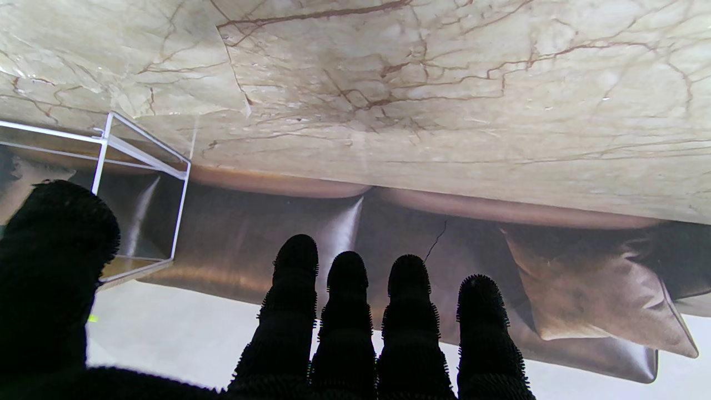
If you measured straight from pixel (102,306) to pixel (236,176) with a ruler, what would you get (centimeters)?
31.9
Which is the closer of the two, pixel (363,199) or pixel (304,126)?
pixel (304,126)
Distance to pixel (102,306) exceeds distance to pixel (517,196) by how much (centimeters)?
10.7
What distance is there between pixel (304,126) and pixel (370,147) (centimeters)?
6.7
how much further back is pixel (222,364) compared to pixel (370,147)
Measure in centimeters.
16.9
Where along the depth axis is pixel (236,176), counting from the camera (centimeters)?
53.8
